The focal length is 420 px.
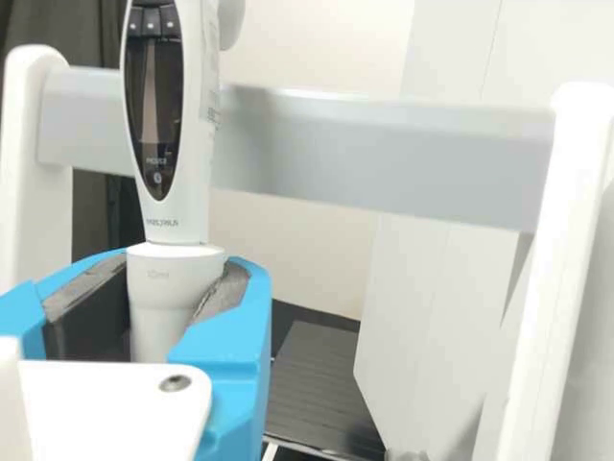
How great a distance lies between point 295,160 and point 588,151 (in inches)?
4.67

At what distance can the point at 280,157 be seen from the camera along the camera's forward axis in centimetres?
19.8

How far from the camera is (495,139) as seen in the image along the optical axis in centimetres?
17.4

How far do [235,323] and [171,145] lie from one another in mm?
50

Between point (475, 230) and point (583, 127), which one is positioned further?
point (475, 230)

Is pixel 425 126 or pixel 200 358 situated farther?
pixel 425 126

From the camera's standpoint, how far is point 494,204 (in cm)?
17.8

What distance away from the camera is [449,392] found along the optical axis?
0.315m

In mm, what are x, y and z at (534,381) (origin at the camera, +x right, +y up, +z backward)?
(91, -62, -173)

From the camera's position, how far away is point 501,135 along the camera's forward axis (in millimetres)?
173

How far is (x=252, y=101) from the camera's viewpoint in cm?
19.6

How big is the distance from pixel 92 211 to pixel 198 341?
3.865 ft

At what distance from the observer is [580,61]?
21.5 centimetres

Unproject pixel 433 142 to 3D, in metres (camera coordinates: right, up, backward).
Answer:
(0.052, 0.037, -0.179)

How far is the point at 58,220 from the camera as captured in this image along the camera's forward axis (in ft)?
0.826

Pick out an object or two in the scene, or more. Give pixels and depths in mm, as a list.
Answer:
- rack (317, 145): 192 mm
- pipette (177, 202): 113 mm

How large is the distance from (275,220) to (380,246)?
1.935 feet

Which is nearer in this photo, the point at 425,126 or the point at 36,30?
the point at 425,126
